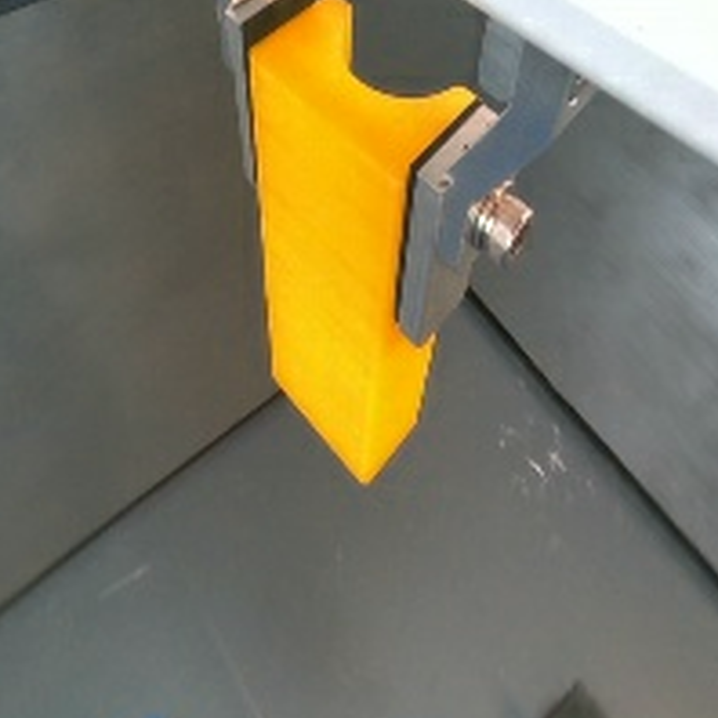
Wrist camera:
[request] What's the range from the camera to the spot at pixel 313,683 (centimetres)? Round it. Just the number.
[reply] 31
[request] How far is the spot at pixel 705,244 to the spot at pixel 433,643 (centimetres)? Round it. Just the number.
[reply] 25
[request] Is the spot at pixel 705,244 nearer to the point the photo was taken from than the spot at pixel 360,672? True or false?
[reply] false
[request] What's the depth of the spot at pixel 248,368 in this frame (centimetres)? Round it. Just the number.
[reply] 36
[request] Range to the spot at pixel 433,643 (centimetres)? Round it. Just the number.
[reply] 32
